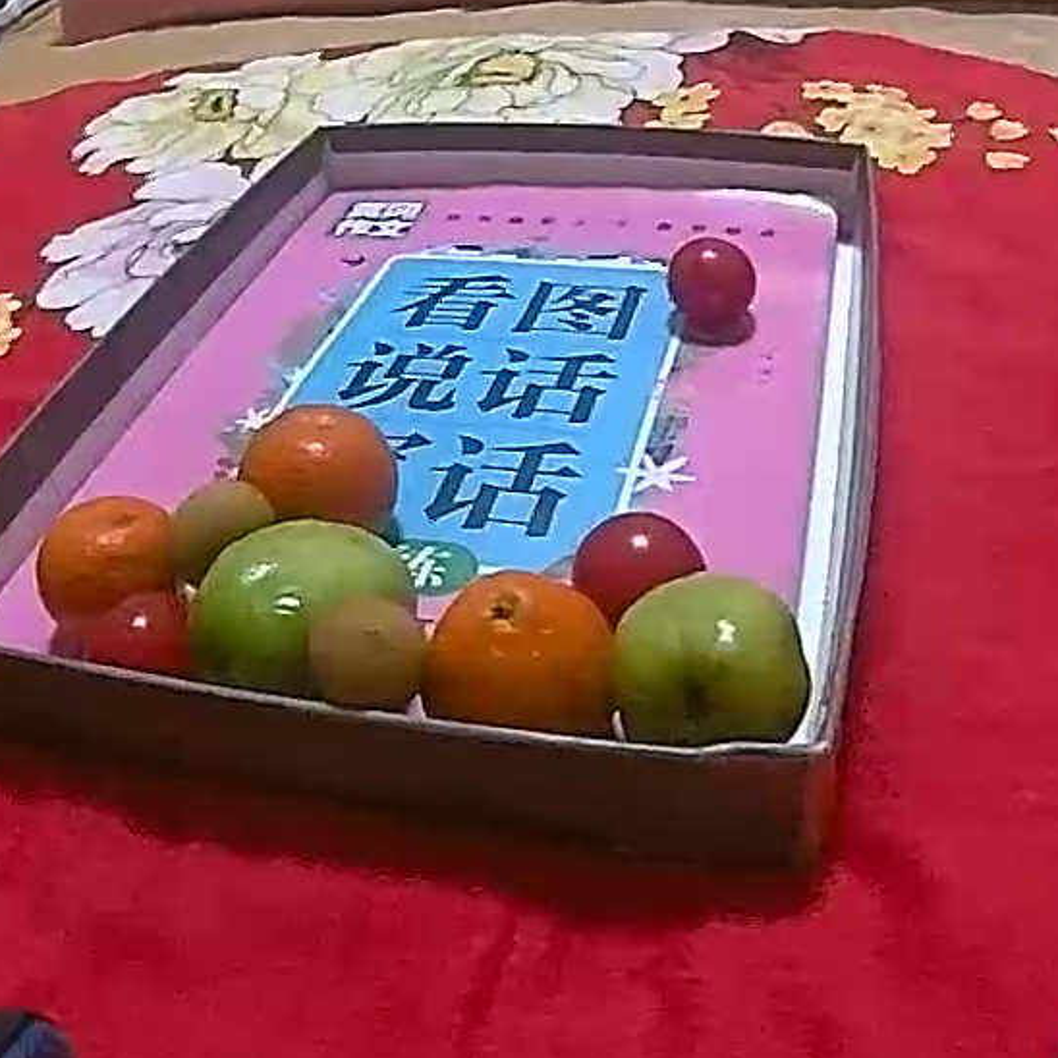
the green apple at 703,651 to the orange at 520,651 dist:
4 centimetres.
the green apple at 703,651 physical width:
4 centimetres.
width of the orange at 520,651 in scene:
4 centimetres.
